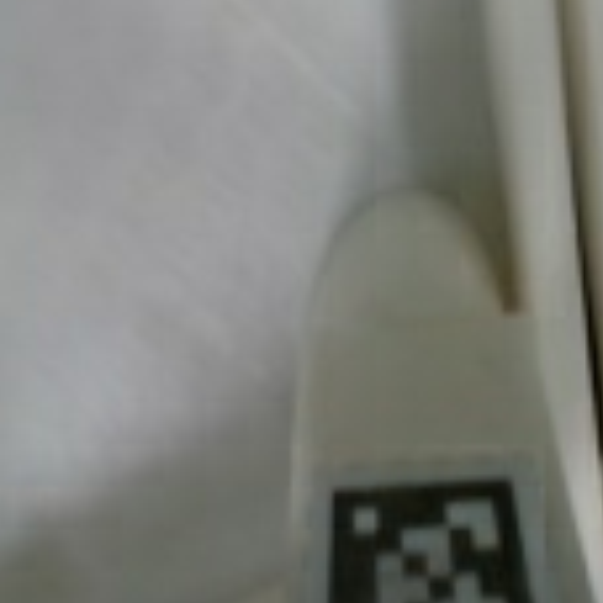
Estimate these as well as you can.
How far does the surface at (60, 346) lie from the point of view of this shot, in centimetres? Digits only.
15

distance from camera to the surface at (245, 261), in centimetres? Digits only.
14

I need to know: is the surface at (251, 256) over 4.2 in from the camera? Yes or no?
Yes.

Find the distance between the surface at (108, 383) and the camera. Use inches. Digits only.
6

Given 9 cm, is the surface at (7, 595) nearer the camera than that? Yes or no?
No.

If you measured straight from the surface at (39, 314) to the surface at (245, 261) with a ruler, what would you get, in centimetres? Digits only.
4

